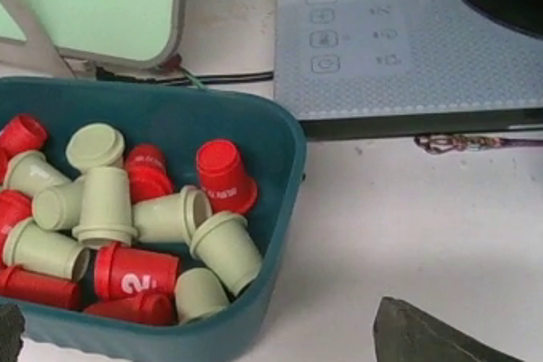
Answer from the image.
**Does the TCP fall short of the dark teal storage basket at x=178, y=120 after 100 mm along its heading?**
Yes

